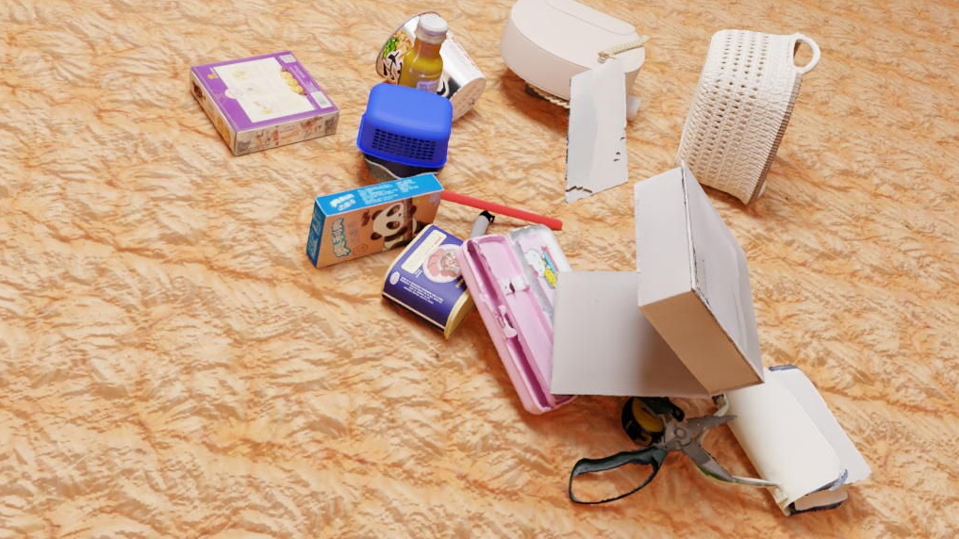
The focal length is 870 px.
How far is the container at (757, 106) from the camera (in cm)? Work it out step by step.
Opposite edges: (796, 33), (727, 194)
Actual size ~ 25.2 cm
Size in the image = sqrt((796 - 727)**2 + (194 - 33)**2) = 175 px
Distance = focal length * actual size / size in the image = 870 * 25.2 / 175 = 125.3 cm
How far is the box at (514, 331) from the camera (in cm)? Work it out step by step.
Opposite edges: (494, 233), (569, 401)
Actual size ~ 20.3 cm
Size in the image = sqrt((569 - 494)**2 + (401 - 233)**2) = 184 px
Distance = focal length * actual size / size in the image = 870 * 20.3 / 184 = 96.0 cm
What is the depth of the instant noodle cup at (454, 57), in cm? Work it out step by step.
Opposite edges: (395, 29), (473, 107)
Actual size ~ 15.6 cm
Size in the image = sqrt((473 - 395)**2 + (107 - 29)**2) = 110 px
Distance = focal length * actual size / size in the image = 870 * 15.6 / 110 = 123.4 cm
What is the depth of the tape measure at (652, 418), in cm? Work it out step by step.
Opposite edges: (620, 417), (684, 417)
Actual size ~ 6.9 cm
Size in the image = 684 - 620 = 64 px
Distance = focal length * actual size / size in the image = 870 * 6.9 / 64 = 93.8 cm
